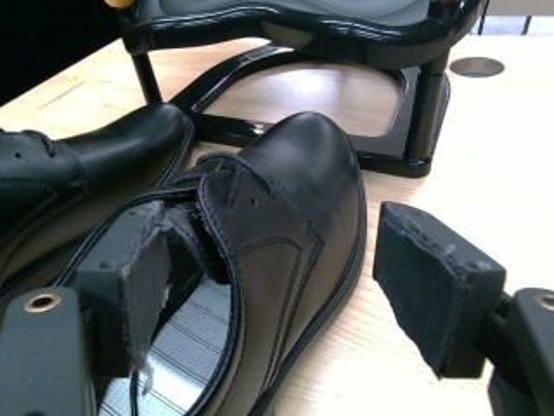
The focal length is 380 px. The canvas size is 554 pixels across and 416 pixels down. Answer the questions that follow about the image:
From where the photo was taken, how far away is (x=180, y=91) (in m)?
0.447

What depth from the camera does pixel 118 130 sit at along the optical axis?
272 millimetres

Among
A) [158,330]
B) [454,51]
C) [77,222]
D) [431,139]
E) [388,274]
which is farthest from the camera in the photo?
[454,51]

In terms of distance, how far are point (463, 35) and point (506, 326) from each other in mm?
213

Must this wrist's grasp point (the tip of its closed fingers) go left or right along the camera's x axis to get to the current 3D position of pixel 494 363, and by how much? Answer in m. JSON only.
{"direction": "right", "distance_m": 0.041}

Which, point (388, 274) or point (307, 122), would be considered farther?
point (307, 122)

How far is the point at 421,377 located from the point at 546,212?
145 millimetres

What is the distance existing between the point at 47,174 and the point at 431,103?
246mm

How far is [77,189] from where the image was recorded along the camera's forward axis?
224mm

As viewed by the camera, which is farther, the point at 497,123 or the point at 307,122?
the point at 497,123

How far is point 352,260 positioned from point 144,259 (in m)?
0.163

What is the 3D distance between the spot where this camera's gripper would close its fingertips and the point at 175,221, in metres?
0.032

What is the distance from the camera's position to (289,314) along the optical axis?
0.517ft

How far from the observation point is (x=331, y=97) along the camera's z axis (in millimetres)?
391

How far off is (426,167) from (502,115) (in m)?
0.109

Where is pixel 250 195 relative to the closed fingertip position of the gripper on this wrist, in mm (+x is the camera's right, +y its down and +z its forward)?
(-10, -12, 48)

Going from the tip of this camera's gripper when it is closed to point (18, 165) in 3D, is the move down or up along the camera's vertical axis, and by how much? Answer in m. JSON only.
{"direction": "up", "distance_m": 0.031}

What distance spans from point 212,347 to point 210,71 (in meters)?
0.348

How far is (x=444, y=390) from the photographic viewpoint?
0.591 ft

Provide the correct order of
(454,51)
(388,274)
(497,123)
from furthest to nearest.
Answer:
1. (454,51)
2. (497,123)
3. (388,274)

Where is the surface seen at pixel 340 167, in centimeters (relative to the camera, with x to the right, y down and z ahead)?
(3.8, -2.5, 23.8)

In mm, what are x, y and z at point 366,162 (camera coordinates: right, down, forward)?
(68, -35, 298)

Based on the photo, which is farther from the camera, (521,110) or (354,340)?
(521,110)

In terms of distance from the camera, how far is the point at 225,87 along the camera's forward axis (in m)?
0.429

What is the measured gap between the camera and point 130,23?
0.985ft

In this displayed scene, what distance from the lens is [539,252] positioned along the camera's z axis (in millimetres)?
232

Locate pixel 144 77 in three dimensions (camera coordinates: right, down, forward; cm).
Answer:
(-12.5, -12.4, 34.4)
